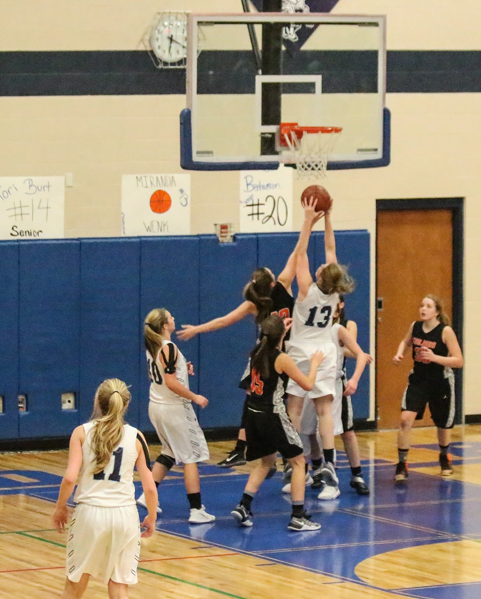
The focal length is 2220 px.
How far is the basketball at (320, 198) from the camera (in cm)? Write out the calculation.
Edges: (300, 199), (331, 199)
Actual span ≈ 26.0 cm
Apparent span = 331 − 300 = 31 px
Depth = focal length × actual span ÷ apparent span = 2220 × 26.0 ÷ 31 = 1861.9 cm
